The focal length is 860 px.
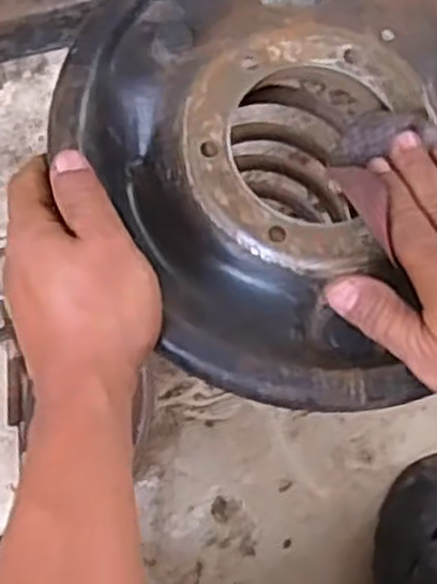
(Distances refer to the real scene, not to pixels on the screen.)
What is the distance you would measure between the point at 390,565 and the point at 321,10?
41.7 centimetres

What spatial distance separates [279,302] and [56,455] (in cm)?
14.7

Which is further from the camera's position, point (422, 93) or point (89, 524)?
point (422, 93)

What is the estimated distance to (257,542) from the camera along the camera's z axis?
707mm

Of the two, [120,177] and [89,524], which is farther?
[120,177]

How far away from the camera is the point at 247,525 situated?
709 mm

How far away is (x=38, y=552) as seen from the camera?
31.8 cm

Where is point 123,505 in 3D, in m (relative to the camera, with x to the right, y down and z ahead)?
(-0.038, 0.084, 0.349)

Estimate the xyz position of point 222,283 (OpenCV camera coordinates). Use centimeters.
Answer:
(0.2, -0.5, 43.8)

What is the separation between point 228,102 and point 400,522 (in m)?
0.375

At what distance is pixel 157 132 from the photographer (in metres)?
0.455

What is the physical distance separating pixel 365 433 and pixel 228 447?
0.368 feet

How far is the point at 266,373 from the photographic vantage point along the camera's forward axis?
0.406m

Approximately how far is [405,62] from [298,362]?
0.179m

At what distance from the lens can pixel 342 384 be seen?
40.9 centimetres

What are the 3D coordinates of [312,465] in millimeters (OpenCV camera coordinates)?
(75, 138, 714)

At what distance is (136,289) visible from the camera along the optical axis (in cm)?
38.6

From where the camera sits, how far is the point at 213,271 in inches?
17.30

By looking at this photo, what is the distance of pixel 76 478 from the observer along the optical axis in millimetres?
339

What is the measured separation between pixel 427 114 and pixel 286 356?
157mm
